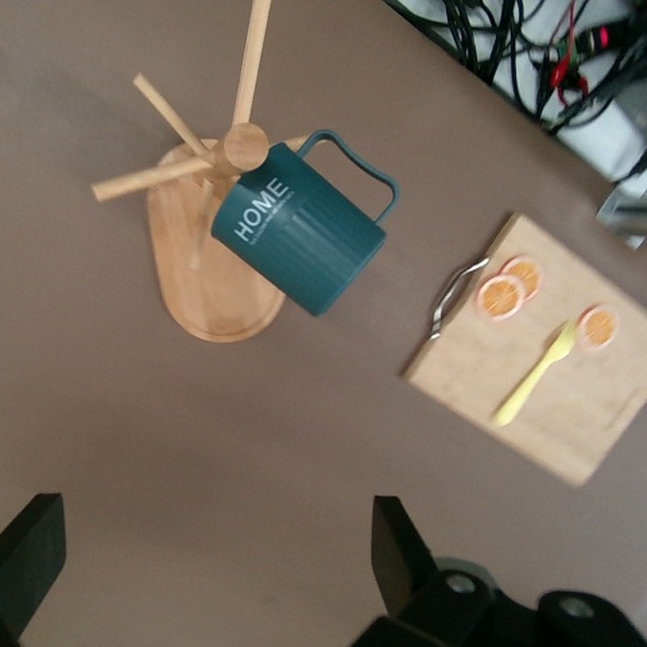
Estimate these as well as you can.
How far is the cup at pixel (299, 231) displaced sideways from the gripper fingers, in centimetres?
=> Right: 4.1 cm.
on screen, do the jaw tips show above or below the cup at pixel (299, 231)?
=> Below.
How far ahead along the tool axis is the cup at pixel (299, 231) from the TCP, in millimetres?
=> Approximately 173 mm.
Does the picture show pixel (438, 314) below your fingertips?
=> No.
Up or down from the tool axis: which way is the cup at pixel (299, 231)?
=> Up.
